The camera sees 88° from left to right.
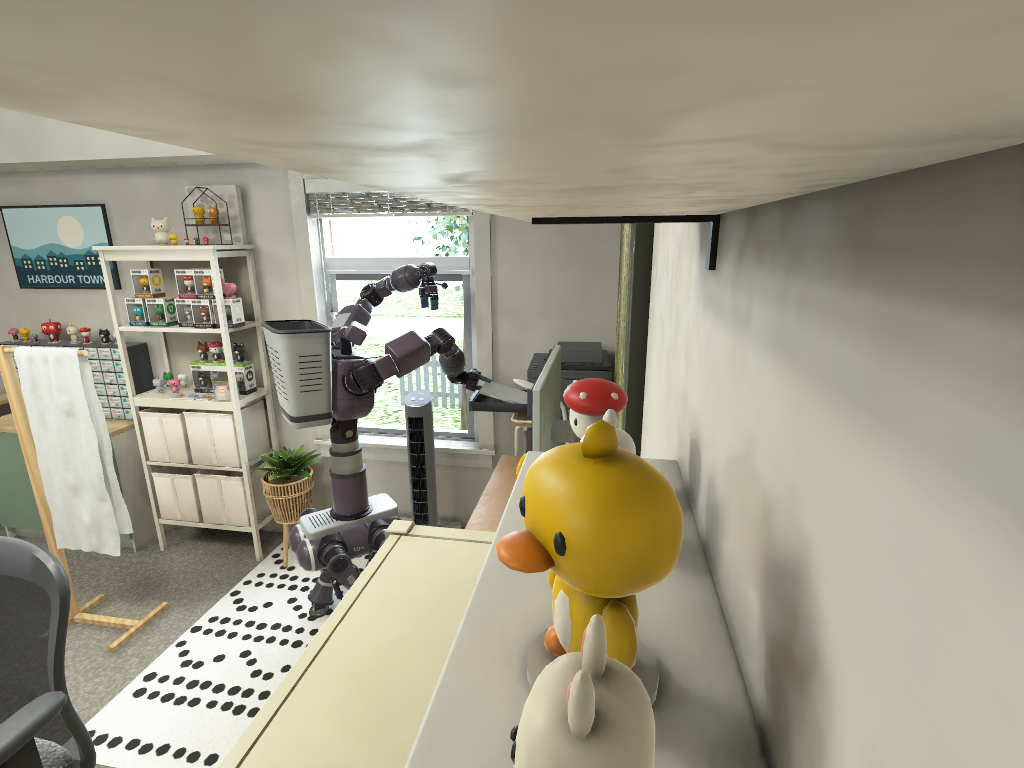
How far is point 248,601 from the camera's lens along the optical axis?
2.76 meters

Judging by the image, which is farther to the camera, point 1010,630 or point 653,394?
point 653,394

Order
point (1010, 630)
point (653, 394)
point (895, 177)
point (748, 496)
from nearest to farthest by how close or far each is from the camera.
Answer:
point (1010, 630), point (895, 177), point (748, 496), point (653, 394)

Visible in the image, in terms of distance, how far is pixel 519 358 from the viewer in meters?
2.85

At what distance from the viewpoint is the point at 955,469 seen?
11.9 cm

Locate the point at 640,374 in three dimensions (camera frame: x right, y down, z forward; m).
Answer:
(0.254, -0.019, 1.038)

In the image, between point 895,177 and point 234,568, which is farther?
point 234,568

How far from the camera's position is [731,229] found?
0.35m

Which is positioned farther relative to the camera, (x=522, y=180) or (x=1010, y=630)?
(x=522, y=180)

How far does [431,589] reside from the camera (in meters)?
0.68

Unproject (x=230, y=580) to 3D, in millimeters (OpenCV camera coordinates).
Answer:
(-1574, 1099, 2941)

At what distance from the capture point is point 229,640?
2.49 m

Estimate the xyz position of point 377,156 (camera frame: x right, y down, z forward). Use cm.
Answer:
(-2.8, -4.7, 10.9)

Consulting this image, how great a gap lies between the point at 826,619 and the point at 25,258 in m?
4.41

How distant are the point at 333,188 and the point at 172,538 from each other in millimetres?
2437

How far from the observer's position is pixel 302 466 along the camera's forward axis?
3.04m

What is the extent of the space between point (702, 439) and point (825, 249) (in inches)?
9.73

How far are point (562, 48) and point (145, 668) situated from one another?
3.10 meters

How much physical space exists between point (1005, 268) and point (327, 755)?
0.56 meters

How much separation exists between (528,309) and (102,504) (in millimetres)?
2195

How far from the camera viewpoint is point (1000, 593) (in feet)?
0.34

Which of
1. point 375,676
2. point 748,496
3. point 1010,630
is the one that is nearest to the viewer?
point 1010,630

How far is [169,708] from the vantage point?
213.1 centimetres
